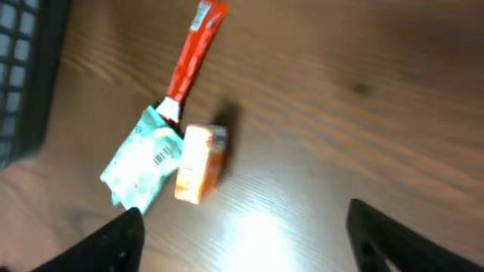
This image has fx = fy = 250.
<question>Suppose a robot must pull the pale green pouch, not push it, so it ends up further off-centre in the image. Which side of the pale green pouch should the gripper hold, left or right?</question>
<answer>left</answer>
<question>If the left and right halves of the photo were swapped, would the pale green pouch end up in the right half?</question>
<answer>yes</answer>
